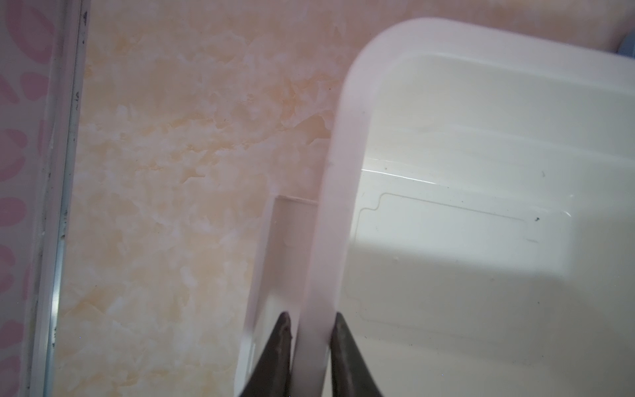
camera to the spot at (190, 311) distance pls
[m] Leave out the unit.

0.254

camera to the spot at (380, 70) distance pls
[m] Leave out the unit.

0.085

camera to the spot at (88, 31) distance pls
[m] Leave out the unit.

0.248

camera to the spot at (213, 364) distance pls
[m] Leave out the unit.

0.255

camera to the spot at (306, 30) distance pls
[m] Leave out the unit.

0.252

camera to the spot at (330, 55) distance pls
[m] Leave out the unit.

0.252

